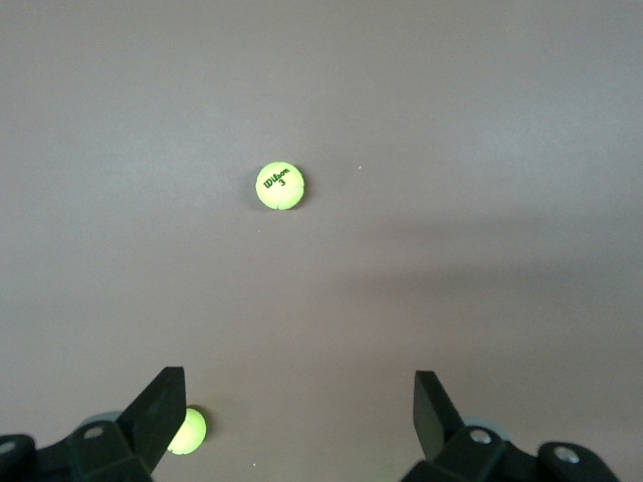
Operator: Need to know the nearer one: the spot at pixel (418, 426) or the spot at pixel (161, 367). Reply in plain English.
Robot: The nearer one is the spot at pixel (418, 426).
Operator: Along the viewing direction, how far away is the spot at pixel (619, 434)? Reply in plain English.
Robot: It's 66.6 centimetres away.
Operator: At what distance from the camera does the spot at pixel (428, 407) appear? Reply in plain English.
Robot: About 12.9 centimetres.
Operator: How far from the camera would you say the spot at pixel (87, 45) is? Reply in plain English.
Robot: It's roughly 56.3 centimetres from the lens.
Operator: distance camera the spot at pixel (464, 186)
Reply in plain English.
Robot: It's roughly 60.1 centimetres from the lens.
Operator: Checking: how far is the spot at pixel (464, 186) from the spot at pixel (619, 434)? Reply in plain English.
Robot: They're about 51.2 centimetres apart.
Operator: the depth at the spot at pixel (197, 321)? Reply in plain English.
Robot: Close to 62.7 centimetres.
